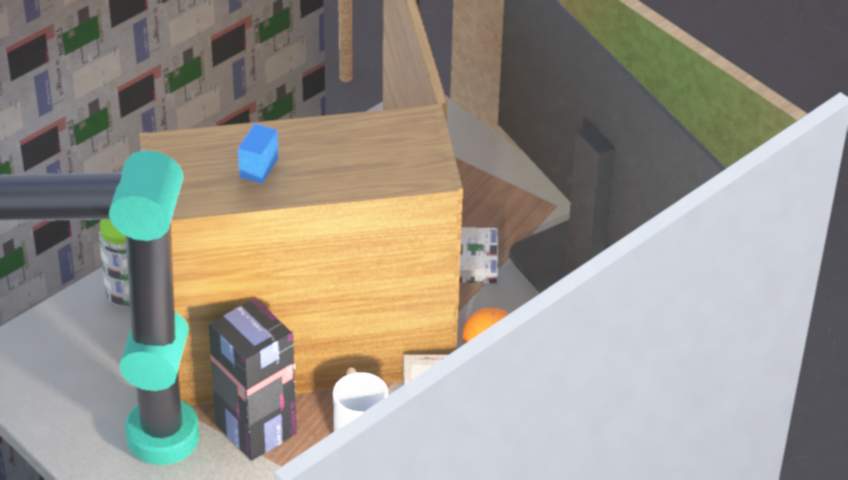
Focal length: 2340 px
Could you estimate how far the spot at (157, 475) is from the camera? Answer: ~3.13 metres
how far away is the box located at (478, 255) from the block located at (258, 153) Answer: ~0.52 metres
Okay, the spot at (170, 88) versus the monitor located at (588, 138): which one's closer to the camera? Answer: The monitor located at (588, 138)
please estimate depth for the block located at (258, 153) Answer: ~2.97 metres
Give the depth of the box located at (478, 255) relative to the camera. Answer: ~3.39 metres
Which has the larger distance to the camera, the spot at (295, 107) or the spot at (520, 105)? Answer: The spot at (295, 107)
